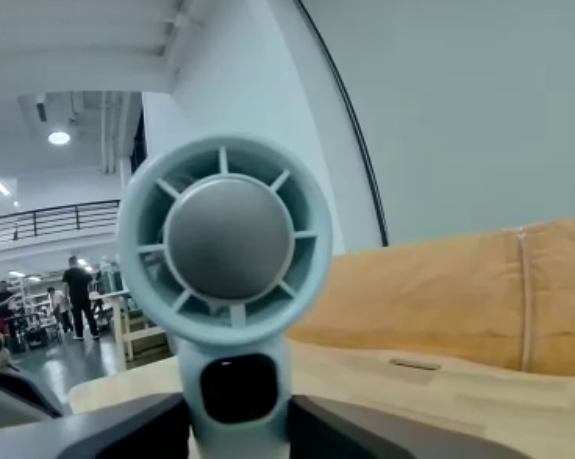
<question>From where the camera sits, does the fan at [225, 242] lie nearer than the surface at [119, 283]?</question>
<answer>Yep.</answer>
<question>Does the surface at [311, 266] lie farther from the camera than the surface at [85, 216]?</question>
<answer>Nope.</answer>
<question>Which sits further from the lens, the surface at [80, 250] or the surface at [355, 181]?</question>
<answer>surface at [80, 250]</answer>
